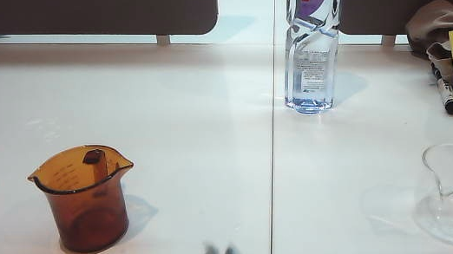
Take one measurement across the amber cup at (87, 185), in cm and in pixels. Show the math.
Actual span ~ 8.1 cm
Opposite edges: (69, 148), (115, 242)
Span in pixels = sqrt((115 - 69)**2 + (242 - 148)**2) = 105 px
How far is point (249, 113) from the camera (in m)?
0.485
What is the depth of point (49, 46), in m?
0.715
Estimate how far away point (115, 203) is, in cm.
29.5
